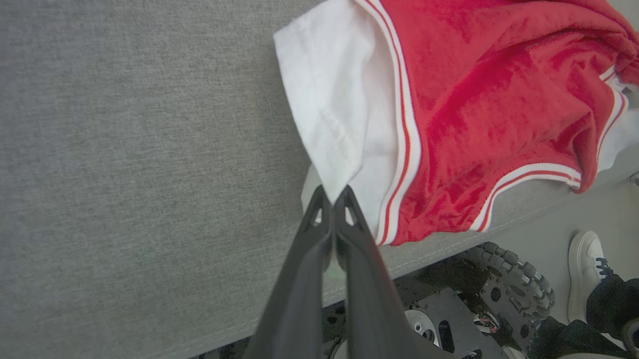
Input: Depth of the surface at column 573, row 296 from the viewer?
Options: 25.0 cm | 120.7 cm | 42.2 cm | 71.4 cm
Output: 71.4 cm
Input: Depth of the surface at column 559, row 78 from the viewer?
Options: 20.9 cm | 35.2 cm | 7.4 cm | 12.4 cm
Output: 20.9 cm
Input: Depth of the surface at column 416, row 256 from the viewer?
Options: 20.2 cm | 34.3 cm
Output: 20.2 cm
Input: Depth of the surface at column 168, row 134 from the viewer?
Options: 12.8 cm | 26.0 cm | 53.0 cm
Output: 12.8 cm
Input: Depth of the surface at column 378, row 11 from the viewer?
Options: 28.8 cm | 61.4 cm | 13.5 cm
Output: 13.5 cm
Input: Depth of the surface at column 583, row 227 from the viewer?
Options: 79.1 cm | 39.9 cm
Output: 79.1 cm
